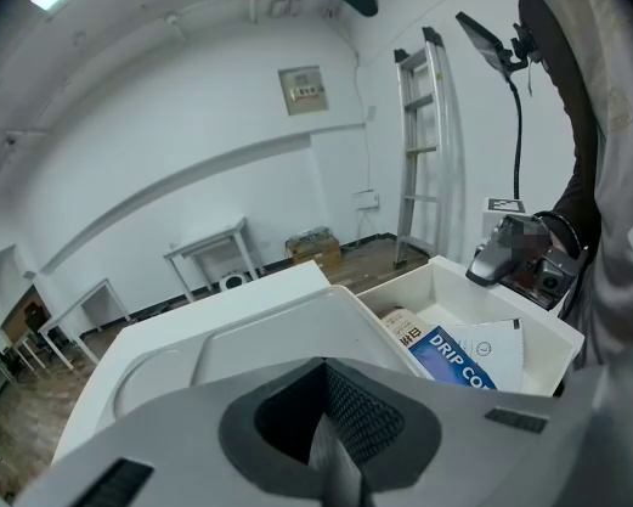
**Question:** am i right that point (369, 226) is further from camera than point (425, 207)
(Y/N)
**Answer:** Y.

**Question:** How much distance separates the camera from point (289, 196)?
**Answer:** Point (289, 196) sits about 2.10 metres away.

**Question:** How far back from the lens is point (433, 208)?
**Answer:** Looks like 1.45 metres.

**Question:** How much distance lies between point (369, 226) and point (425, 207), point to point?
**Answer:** 0.88 metres or so.

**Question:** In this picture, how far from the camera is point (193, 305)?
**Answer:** 0.40 metres.

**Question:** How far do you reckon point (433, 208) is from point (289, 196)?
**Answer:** ~1.51 metres

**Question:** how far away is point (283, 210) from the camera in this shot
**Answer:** Maybe 2.14 metres.

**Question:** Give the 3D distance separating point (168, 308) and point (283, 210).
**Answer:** Approximately 1.99 metres.

